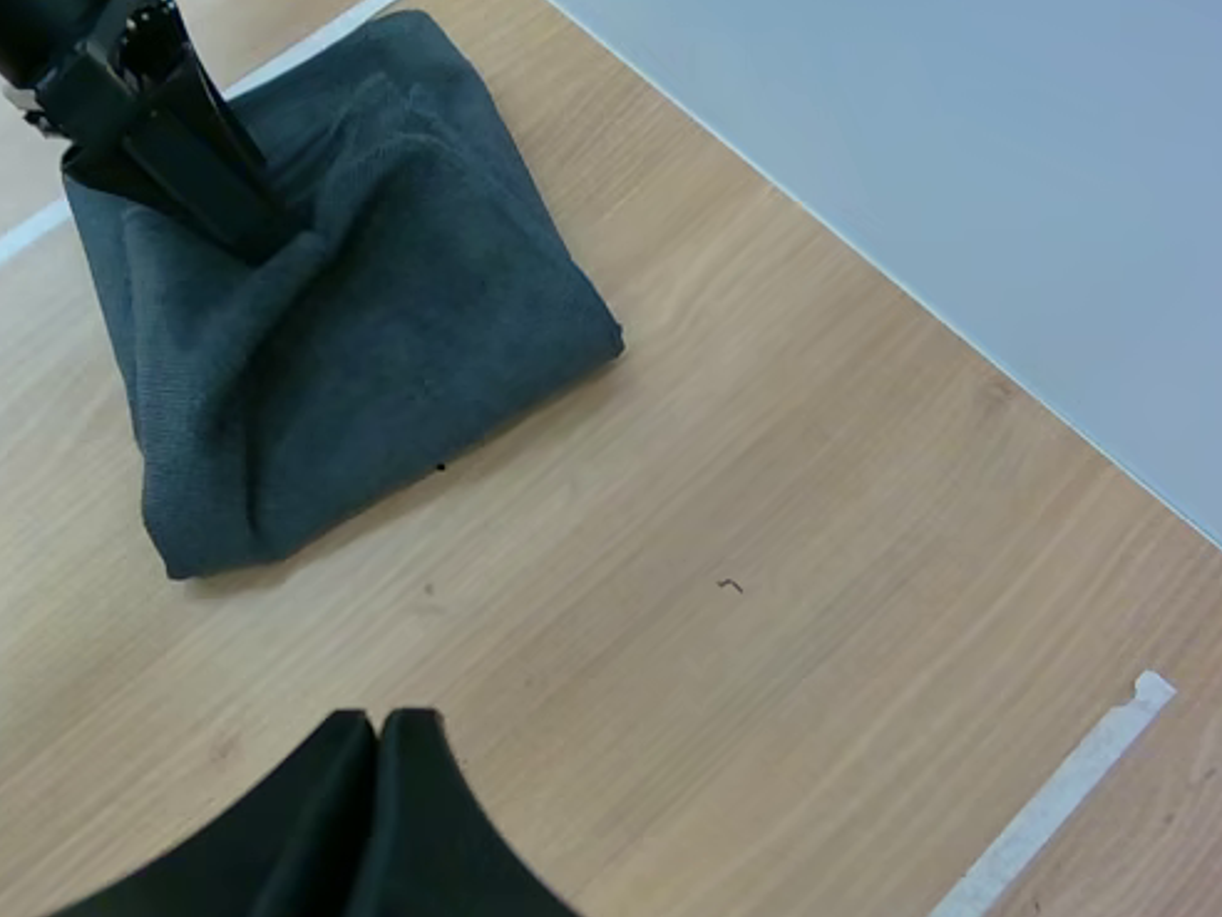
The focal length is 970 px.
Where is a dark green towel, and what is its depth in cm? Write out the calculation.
Position in the image: (299, 386)
Edge pixels: (128, 391), (533, 185)
Span in pixels = √((533 - 128)² + (391 - 185)²) = 454 px
True span ≈ 18.9 cm
Distance from the camera = focal length × true span / span in pixels = 970 × 18.9 / 454 = 40.4 cm
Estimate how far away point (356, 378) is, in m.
0.383
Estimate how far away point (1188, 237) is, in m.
0.411
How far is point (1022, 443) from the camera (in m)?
0.379
